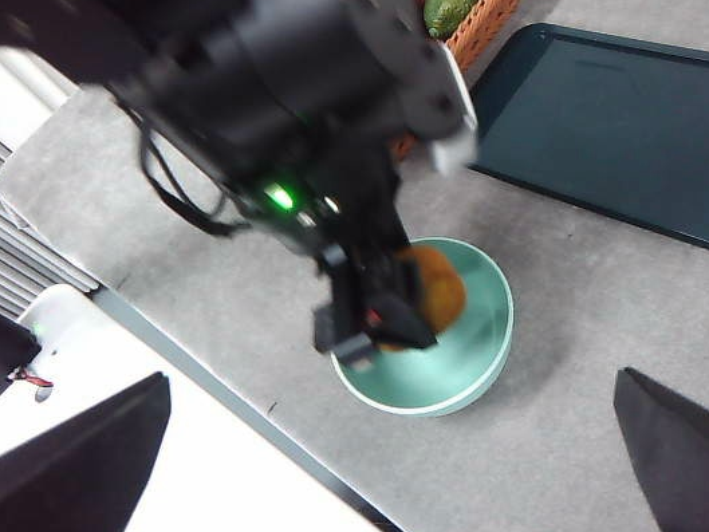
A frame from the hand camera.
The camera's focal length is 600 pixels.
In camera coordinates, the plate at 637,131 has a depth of 44.1 cm.
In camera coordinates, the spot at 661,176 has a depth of 41.4 cm.
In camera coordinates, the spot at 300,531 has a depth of 39.7 cm.
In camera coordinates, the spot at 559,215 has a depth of 43.6 cm.
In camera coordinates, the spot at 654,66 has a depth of 46.4 cm.
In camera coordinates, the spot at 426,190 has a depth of 49.6 cm.
